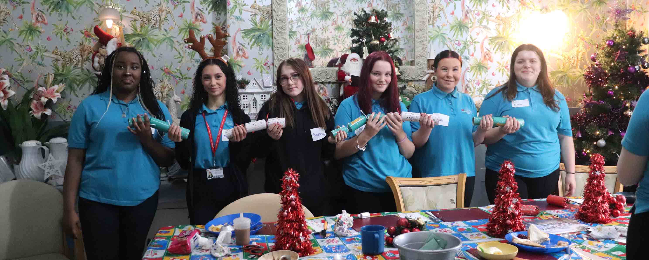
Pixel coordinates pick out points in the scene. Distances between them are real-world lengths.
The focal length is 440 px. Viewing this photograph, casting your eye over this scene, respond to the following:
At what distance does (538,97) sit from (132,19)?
2.99m

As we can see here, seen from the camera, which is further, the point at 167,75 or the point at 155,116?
the point at 167,75

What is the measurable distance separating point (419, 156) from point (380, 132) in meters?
0.34

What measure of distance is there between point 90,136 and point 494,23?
359 centimetres

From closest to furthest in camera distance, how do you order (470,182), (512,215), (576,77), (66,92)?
(512,215)
(470,182)
(66,92)
(576,77)

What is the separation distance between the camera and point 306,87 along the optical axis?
2.27m

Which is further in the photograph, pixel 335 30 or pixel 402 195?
pixel 335 30

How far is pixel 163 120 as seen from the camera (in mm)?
2111

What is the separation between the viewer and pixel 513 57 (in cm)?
247

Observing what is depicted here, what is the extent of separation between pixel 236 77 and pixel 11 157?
1683 millimetres

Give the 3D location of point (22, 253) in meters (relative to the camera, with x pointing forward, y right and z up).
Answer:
(1.99, -1.38, -0.56)

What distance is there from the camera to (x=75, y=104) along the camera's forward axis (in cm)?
343

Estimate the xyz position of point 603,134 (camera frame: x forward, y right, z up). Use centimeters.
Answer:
(381, 244, -4)

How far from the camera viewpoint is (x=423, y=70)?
12.5 ft

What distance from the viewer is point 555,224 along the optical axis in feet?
5.04

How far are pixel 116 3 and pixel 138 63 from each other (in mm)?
1707

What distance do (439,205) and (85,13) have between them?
119 inches

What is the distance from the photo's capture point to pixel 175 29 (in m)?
3.52

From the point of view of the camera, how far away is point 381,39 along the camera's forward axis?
3.43m

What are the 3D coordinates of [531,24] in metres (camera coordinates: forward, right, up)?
(4.21, 2.00, 1.02)

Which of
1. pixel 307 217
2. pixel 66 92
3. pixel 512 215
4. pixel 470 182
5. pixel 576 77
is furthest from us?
pixel 576 77

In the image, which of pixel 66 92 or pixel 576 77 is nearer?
pixel 66 92

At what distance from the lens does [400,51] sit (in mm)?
3943
